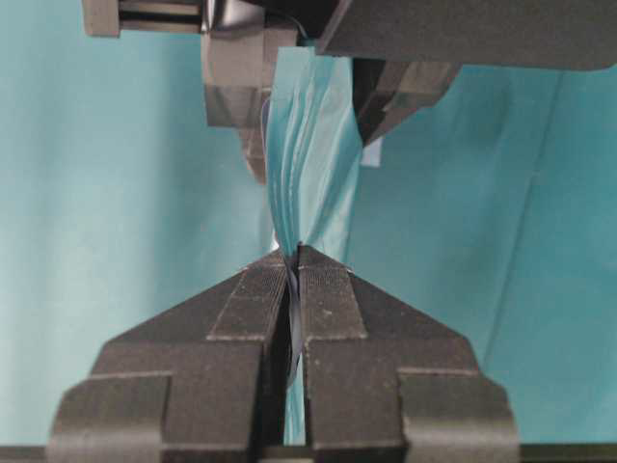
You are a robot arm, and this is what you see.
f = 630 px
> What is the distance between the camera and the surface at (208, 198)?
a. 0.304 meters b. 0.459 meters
a.
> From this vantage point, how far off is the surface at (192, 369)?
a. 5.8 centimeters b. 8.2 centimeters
b.
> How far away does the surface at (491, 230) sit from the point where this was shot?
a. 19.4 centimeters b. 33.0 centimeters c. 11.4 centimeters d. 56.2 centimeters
b.
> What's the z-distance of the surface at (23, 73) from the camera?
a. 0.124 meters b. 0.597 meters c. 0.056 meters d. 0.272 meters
d.
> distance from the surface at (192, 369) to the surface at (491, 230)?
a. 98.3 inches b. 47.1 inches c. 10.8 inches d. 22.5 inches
c.
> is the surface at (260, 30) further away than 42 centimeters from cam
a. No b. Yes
a.
